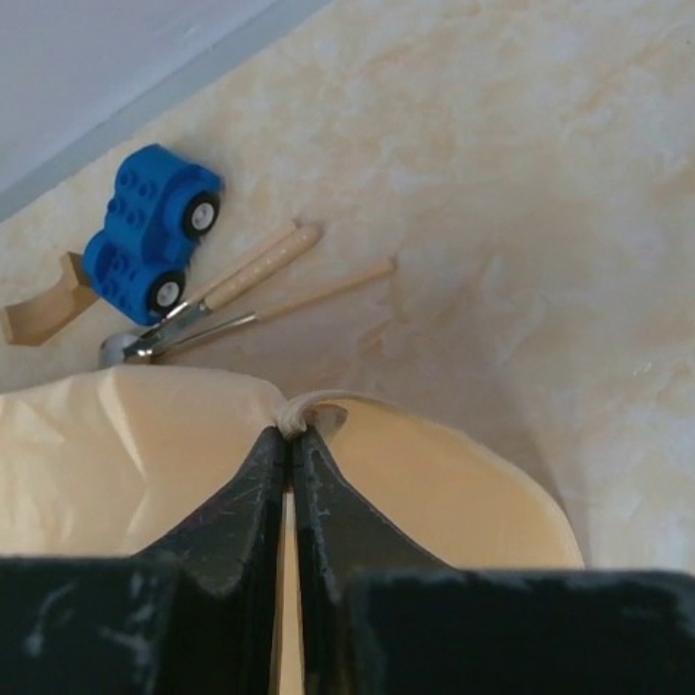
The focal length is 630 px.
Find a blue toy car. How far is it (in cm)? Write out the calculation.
Location: (161, 216)
Endpoints: (117, 308), (183, 159)
Apparent size = √((183 − 117)² + (308 − 159)²) = 163 px
Actual size ≈ 9.3 cm
Depth = focal length × actual size / apparent size = 630 × 9.3 / 163 = 35.9 cm
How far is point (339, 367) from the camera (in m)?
0.32
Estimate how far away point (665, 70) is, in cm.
25.0
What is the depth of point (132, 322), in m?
0.38
